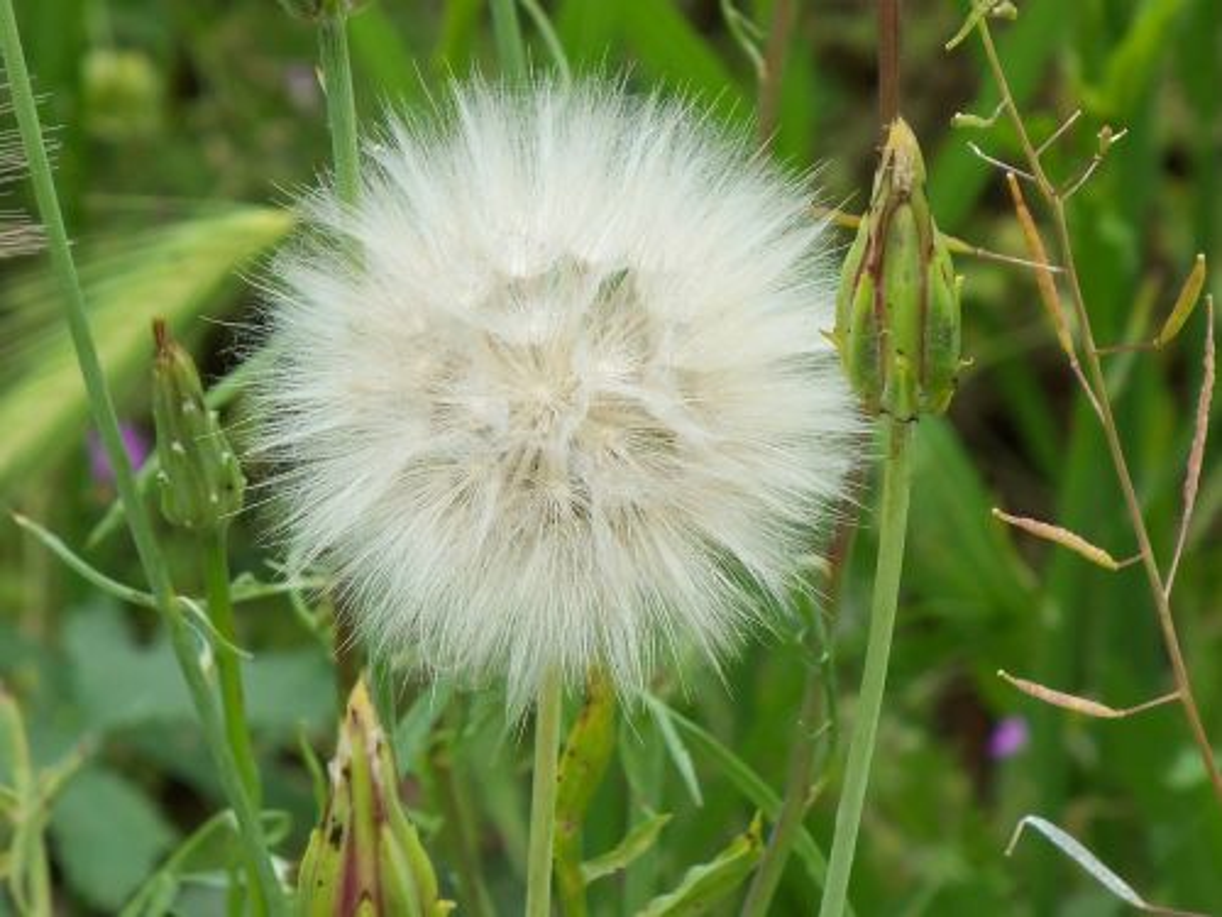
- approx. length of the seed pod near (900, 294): 2.4 cm.
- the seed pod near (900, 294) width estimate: 1.0 cm.
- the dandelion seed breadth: 5.1 cm.
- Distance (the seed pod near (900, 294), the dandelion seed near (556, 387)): 3.7 cm.
